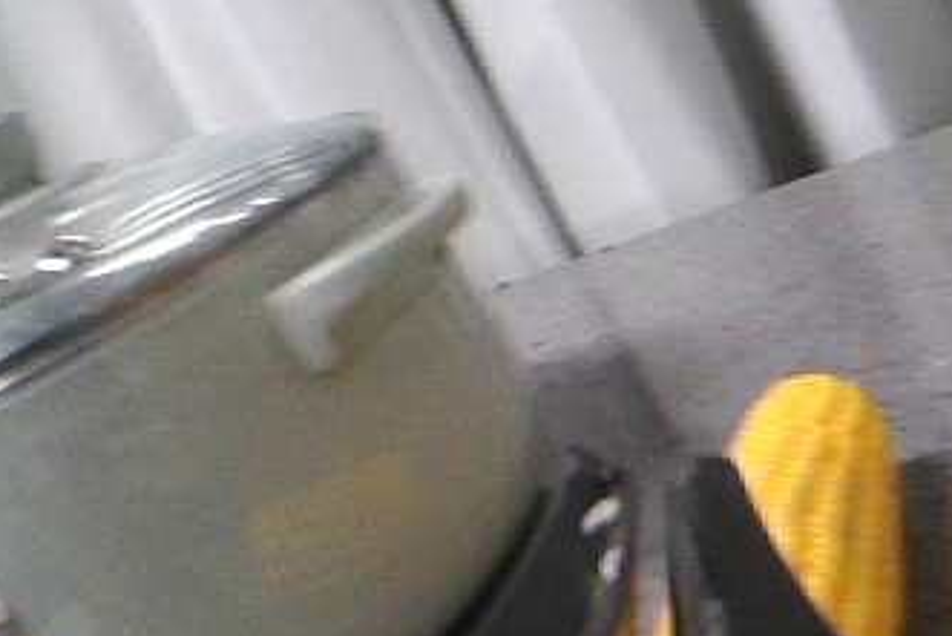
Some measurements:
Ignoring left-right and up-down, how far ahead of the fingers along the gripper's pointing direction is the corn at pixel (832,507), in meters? 0.169
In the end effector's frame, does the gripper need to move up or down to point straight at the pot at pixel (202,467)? down
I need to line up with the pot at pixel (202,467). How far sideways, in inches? 4.2 left
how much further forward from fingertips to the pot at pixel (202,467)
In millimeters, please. 209
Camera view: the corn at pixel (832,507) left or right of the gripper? right
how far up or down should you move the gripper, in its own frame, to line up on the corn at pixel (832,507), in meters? 0.109 down
